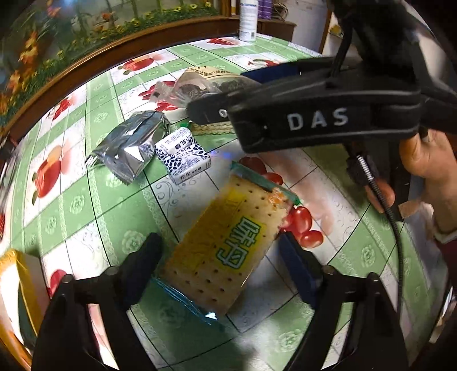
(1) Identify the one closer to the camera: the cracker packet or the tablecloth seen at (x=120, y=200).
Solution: It looks like the cracker packet is nearer.
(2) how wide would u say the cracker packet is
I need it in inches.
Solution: roughly 1.9 inches
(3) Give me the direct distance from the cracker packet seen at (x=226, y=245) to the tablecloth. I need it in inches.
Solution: Around 3.8 inches.
